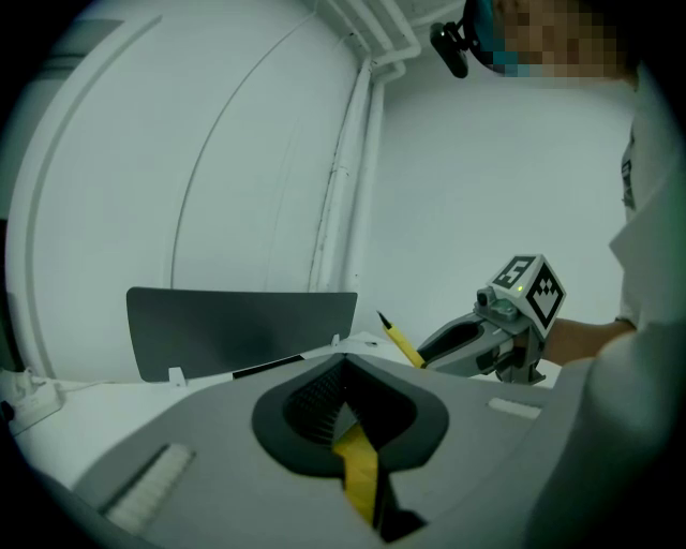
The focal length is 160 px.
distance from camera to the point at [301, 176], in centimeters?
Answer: 59.3 cm
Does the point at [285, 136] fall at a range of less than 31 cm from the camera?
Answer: no
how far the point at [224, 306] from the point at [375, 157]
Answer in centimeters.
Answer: 103.5 cm
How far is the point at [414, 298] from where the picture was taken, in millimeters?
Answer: 836 mm
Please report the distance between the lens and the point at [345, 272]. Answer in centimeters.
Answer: 83.3 cm
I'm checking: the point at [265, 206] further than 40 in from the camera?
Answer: no
